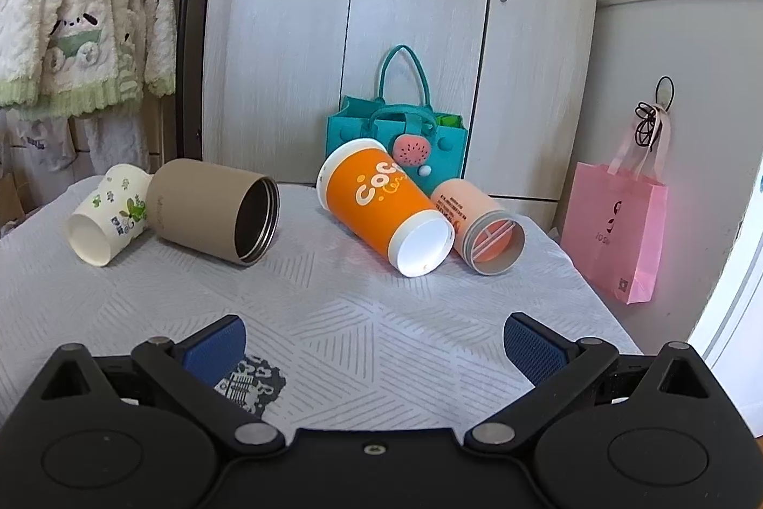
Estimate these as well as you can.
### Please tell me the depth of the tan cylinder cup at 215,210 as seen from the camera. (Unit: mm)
283 millimetres

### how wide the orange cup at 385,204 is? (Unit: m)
0.069 metres

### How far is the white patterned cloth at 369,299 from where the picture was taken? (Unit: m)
0.299 metres

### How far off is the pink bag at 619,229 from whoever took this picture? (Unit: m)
0.763 metres

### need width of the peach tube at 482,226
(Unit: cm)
5.3 centimetres

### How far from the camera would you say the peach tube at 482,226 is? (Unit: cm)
33.4 centimetres

